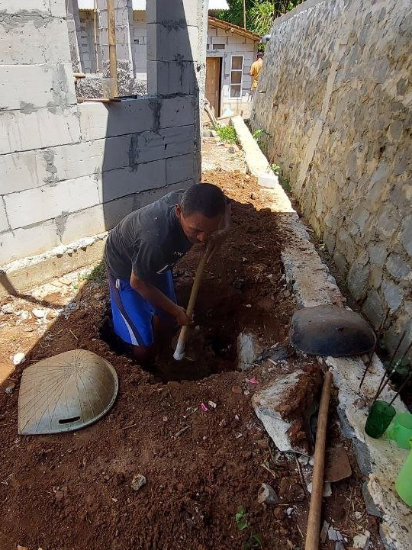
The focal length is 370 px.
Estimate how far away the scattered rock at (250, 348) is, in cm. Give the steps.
Edges: (246, 331), (247, 369)
Real size ≈ 33.8 cm
Size in pixels = sqrt((247 - 246)^2 + (369 - 331)^2) = 38 px
Depth = focal length * real size / size in pixels = 370 * 33.8 / 38 = 329.1 cm
